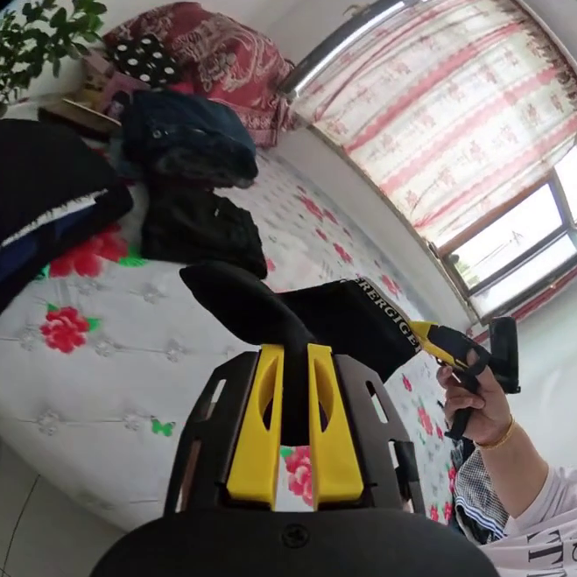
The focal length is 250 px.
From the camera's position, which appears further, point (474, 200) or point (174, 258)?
point (474, 200)

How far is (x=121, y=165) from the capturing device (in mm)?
601

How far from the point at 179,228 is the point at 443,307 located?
9.070ft

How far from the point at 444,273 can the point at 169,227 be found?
99.71 inches

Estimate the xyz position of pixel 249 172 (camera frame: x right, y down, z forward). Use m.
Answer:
(-0.142, -0.432, 0.876)

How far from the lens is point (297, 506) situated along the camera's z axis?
359 millimetres

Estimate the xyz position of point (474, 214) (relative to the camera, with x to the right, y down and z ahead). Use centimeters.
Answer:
(182.2, -83.9, 202.2)

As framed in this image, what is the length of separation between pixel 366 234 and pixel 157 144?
80.33 inches

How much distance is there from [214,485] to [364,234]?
7.982ft

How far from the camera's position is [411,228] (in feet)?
7.021

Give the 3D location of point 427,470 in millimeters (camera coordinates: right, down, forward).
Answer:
(588, 726, 723)

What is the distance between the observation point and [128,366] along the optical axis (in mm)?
365

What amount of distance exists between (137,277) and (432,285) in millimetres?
2628

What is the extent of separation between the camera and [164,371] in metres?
0.405

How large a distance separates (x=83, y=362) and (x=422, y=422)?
4.188ft

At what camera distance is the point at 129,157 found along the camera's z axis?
2.035ft

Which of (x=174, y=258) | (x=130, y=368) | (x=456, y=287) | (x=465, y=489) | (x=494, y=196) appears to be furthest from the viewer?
(x=456, y=287)

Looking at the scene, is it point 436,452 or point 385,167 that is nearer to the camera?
point 436,452

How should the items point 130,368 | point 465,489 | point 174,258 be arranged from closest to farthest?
point 130,368 < point 174,258 < point 465,489

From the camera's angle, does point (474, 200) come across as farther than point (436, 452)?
Yes

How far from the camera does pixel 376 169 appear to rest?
2021 millimetres

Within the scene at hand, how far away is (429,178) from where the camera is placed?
6.239 ft

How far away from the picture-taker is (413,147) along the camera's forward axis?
5.929ft
